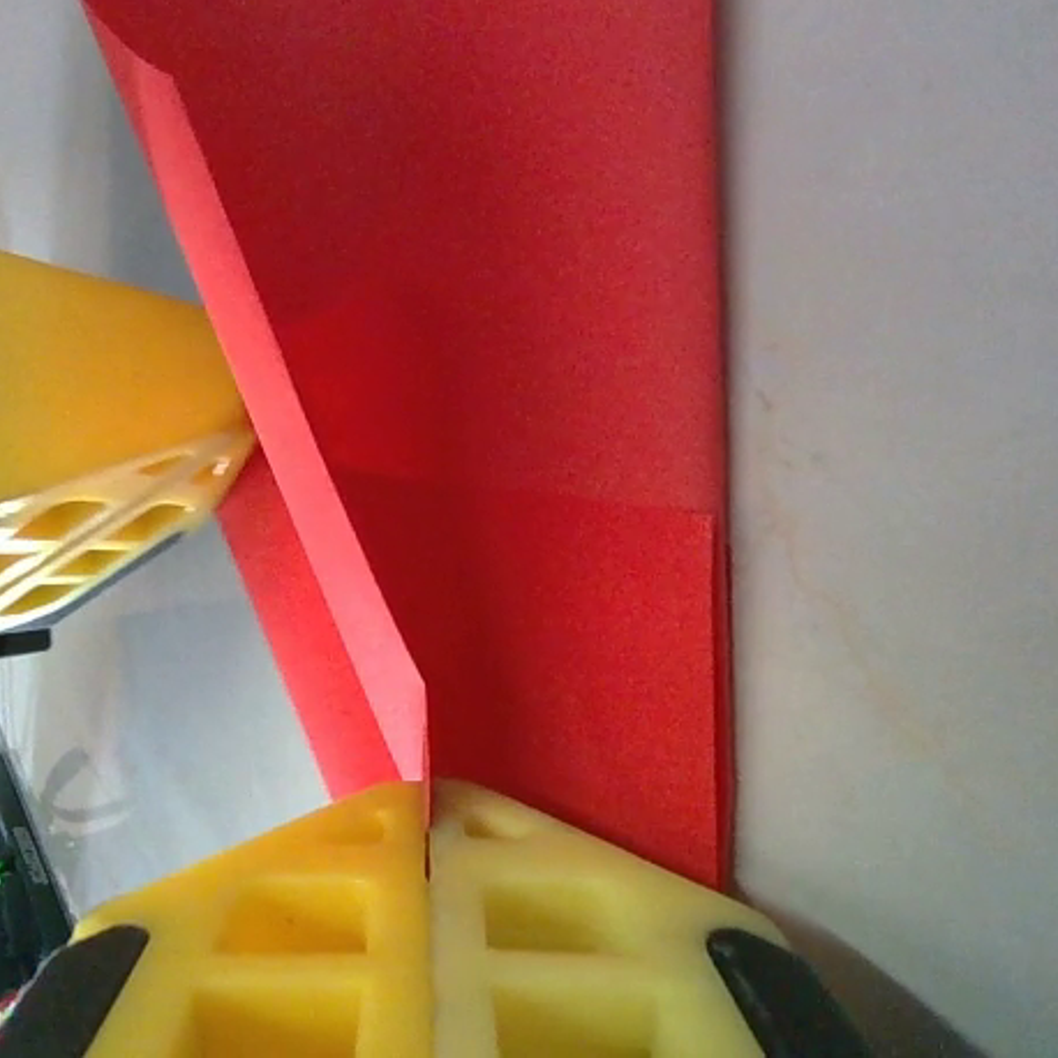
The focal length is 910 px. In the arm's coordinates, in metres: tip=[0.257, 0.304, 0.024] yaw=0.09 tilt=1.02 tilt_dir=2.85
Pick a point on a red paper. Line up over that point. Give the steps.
Red paper: at (433, 158)
Where the gripper would land: (536, 793)
Error right in the image ~ 0.003 m
Error up in the image ~ 0.066 m
Image right, in the arm's axes = (cos(yaw), sin(yaw)) = (cos(0.09), sin(0.09)) = (0.996, 0.090)
Image up, in the arm's axes = (-sin(yaw), cos(yaw)) = (-0.090, 0.996)
Move = error right * image right + error up * image up = 0.003 * (0.996, 0.090) + 0.066 * (-0.090, 0.996) = (-0.003, 0.066) m
New position = tip + move = (0.257, 0.304) + (-0.003, 0.066) = (0.254, 0.370) m
Distance to move = sqrt((-0.003)**2 + 0.066**2) = 0.066 m
Lined up before moving (within 0.02 m)? 0.066 >= 0.02, so no
